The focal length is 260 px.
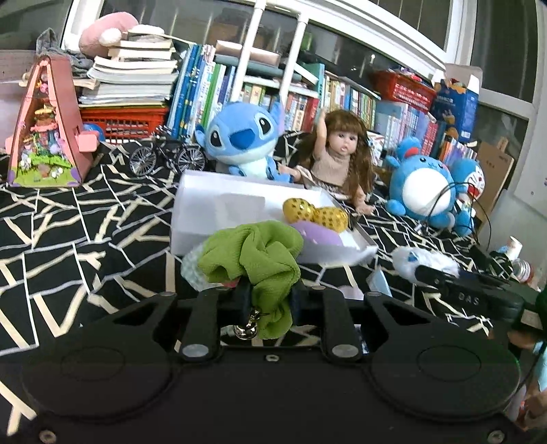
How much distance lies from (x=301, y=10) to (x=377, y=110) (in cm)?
42.1

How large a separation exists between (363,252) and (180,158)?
40.8 centimetres

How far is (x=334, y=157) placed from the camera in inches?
22.81

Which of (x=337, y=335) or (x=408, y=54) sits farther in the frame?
(x=408, y=54)

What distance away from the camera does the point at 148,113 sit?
459mm

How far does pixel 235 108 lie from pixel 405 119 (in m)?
0.566

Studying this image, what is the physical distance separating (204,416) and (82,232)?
328 millimetres

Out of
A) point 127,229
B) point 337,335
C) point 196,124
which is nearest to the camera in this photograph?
point 337,335

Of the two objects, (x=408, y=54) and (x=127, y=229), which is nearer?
(x=127, y=229)

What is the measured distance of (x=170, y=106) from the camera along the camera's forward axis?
1.637ft

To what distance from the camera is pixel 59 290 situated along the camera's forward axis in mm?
182

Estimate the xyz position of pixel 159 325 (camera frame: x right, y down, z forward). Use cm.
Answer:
(-3.6, 3.5, 6.9)

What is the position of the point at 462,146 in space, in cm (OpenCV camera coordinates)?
(70.8, -25.7, 73.1)

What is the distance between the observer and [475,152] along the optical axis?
75.8 centimetres

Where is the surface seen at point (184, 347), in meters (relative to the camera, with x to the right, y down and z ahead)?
(-0.024, 0.036, 0.060)

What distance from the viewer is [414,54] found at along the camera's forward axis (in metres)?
0.743

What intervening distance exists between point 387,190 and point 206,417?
2.495 feet

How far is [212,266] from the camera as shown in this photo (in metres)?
0.130

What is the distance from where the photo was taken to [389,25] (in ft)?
2.094

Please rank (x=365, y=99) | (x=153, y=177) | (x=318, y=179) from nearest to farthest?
(x=153, y=177) < (x=318, y=179) < (x=365, y=99)

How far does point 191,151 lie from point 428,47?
3.148ft

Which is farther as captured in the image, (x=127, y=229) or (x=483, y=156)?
(x=483, y=156)

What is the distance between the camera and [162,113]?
0.469 metres
